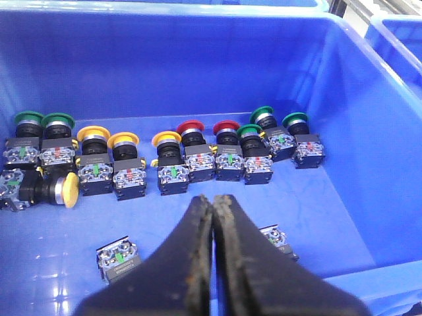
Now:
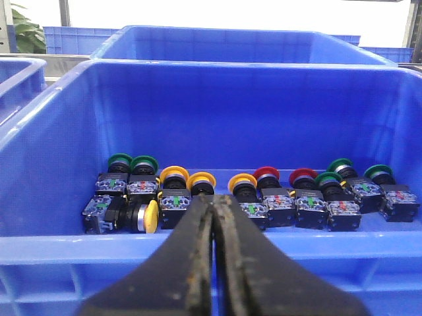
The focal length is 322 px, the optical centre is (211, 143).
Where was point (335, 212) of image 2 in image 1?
[251, 170]
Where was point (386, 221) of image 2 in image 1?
[295, 168]
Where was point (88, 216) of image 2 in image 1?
[0, 196]
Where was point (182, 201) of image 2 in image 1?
[102, 169]
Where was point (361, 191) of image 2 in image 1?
[277, 143]
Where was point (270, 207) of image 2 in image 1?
[191, 168]
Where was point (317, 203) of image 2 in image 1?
[236, 160]
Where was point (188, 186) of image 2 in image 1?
[109, 148]
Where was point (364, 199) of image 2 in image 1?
[279, 151]
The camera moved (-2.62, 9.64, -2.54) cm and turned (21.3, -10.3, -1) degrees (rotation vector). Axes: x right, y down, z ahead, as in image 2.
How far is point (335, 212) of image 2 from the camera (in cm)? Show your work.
Match in image 1: (251, 170)
Lens distortion: small
With the camera's turn undone = (251, 170) rotated by (-21.3, 10.3, 1) degrees = (319, 307)
Shift in y = 307 - 212 = 95 px
Pixels from centre = 307 - 143 = 164 px
Depth = (focal length · move down - pixels from centre · move ahead) / shift = (322 · 9.64 - 164 · (-2.54)) / 95 = (3104.08 - (-416.56)) / 95 = 3520.64 / 95 = 37.1 cm
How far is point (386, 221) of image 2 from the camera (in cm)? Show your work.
Match in image 1: (295, 168)
Lens distortion: small
With the camera's turn undone = (295, 168) rotated by (-21.3, 10.3, 1) degrees = (373, 308)
Shift in y = 308 - 221 = 87 px
Pixels from centre = 308 - 143 = 165 px
Depth = (focal length · move down - pixels from centre · move ahead) / shift = (322 · 9.64 - 165 · (-2.54)) / 87 = (3104.08 - (-419.1)) / 87 = 3523.18 / 87 = 40.5 cm
